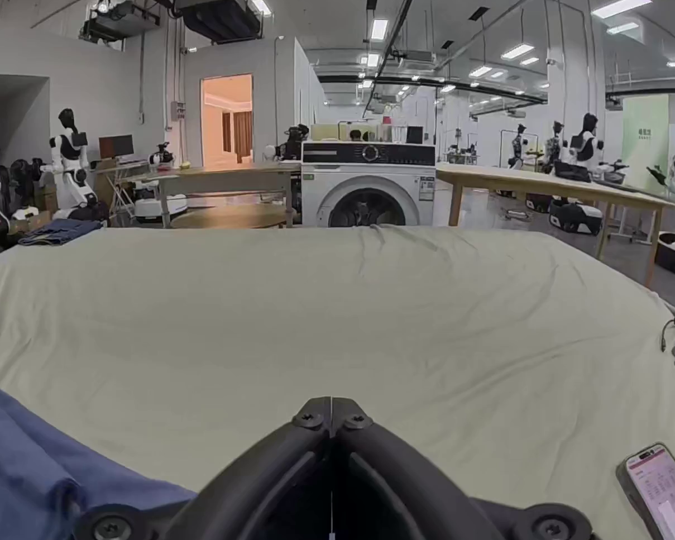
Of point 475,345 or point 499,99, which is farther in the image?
point 499,99

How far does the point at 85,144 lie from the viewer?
2.763 meters

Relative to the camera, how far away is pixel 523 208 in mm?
4561

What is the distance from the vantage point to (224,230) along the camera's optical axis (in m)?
0.970

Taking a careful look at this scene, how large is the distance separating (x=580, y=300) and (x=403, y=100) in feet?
25.290

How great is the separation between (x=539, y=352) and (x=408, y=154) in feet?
3.567

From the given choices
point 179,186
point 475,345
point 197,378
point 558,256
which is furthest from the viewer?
point 179,186

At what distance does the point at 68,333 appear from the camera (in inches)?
14.66

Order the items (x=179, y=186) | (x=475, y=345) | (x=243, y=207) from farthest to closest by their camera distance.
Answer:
(x=243, y=207) > (x=179, y=186) > (x=475, y=345)

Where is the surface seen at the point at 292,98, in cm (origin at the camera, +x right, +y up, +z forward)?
(-86.3, 336.0, 558.4)

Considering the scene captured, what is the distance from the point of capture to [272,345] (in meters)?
0.398

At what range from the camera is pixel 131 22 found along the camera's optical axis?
358.0cm

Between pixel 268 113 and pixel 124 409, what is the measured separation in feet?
20.927

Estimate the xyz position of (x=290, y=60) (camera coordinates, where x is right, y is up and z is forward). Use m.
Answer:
(-0.905, 4.107, 5.313)

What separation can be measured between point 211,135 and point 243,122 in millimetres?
758

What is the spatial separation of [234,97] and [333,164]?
6109 millimetres

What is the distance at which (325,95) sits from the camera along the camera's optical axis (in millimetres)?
7096

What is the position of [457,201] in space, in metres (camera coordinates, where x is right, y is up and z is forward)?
(0.552, 0.310, 1.371)

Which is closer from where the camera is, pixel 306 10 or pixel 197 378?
pixel 197 378

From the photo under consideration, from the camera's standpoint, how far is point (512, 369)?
345 mm

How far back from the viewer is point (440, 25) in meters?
6.426

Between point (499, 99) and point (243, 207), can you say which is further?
point (499, 99)

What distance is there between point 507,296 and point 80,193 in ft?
13.435
